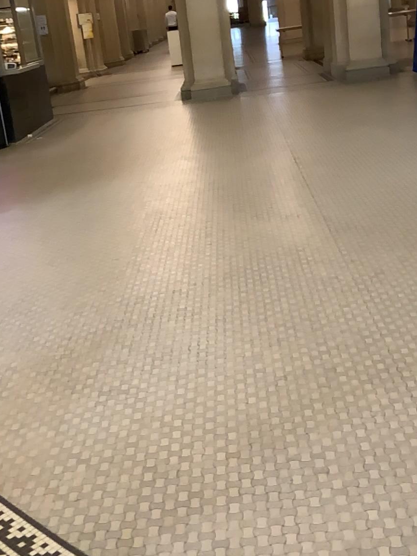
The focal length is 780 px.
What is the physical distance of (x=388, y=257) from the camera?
432 cm

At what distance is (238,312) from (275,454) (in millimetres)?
1264

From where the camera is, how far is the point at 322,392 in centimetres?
299

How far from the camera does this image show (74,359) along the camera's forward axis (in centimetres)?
352

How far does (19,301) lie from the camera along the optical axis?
14.1 feet

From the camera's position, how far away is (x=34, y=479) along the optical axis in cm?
264

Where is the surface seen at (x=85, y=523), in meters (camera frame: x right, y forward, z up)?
(-0.37, 2.40, -0.73)

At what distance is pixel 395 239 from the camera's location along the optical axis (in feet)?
15.0

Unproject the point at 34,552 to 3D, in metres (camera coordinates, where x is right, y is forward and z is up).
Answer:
(-0.50, 2.29, -0.78)

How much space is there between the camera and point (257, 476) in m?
2.54

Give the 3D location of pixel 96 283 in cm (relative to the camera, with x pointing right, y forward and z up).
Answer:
(-64, 445, -3)

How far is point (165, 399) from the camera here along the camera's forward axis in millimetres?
3079

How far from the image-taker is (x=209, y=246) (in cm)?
483
